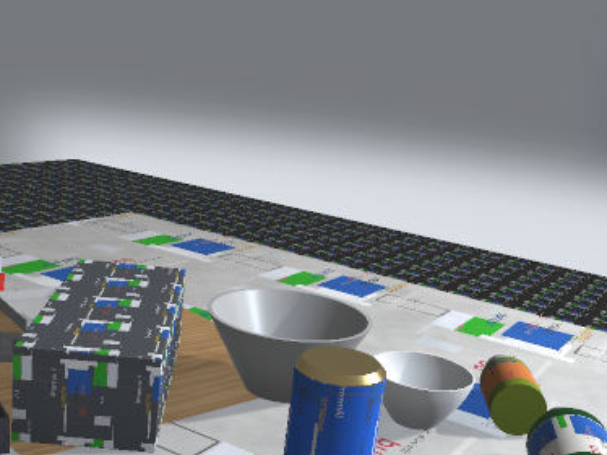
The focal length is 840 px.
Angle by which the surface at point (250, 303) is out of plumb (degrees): 28 deg
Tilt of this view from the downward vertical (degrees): 78 deg
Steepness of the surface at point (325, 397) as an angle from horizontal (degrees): 90 deg
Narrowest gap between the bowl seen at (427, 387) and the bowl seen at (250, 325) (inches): 0.6 inches
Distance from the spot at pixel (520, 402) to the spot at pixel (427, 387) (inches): 3.3 inches
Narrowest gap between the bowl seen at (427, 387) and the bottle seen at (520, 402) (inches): 0.9 inches
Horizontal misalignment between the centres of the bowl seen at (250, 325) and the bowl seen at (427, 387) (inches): 4.9 inches
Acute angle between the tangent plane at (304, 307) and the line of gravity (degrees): 28 deg
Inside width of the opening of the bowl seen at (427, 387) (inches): 3.5 inches
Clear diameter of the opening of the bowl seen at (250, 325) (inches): 5.6 inches
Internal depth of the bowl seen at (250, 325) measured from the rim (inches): 2.7 inches
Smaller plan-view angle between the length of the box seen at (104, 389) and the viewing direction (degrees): 5 deg
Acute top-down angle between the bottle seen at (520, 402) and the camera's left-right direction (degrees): 86 deg
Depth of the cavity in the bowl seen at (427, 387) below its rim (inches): 1.5 inches
